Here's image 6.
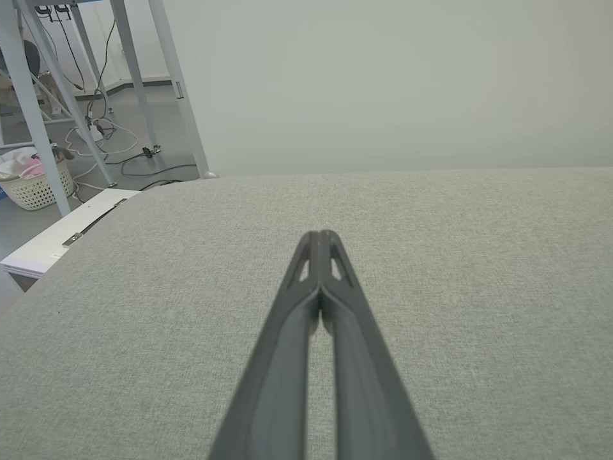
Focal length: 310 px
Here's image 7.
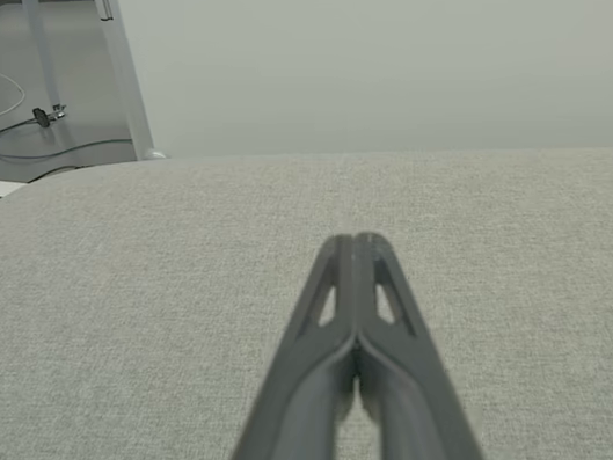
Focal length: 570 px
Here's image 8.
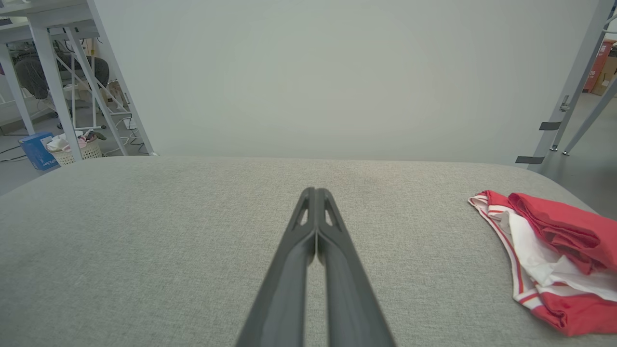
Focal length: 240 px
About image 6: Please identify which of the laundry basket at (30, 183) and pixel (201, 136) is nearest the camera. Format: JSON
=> {"estimate": "pixel (201, 136)"}
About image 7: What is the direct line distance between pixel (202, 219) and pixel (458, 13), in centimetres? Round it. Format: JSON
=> {"estimate_cm": 40}
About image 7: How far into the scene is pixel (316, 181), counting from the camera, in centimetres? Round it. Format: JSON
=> {"estimate_cm": 44}
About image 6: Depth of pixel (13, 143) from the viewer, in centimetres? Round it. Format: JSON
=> {"estimate_cm": 184}
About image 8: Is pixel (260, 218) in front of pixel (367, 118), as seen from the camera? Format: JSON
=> {"estimate": true}
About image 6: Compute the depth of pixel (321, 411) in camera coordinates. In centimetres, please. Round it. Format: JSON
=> {"estimate_cm": 21}
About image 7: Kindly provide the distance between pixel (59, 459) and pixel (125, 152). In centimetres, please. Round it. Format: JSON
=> {"estimate_cm": 124}
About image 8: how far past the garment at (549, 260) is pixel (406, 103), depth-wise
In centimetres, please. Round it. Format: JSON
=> {"estimate_cm": 36}
